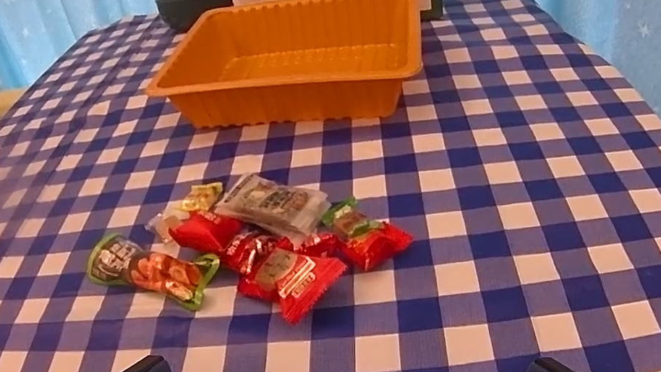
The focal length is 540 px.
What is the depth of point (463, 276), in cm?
36.7
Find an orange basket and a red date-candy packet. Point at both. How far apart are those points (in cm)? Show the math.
Orange basket: at (327, 56), depth ≈ 64.1 cm
Red date-candy packet: at (207, 231), depth ≈ 39.3 cm
Offset across the image ≈ 22.9 cm
Depth offset = 64.1 − 39.3 = 24.8 cm
Straight-line distance = √(offset across the image² + depth offset²) = √(22.9² + 24.8²) = 33.8 cm
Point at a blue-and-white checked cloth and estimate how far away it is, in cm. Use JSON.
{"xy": [568, 231], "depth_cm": 38.1}
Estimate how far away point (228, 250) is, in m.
0.400
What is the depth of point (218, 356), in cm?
34.5
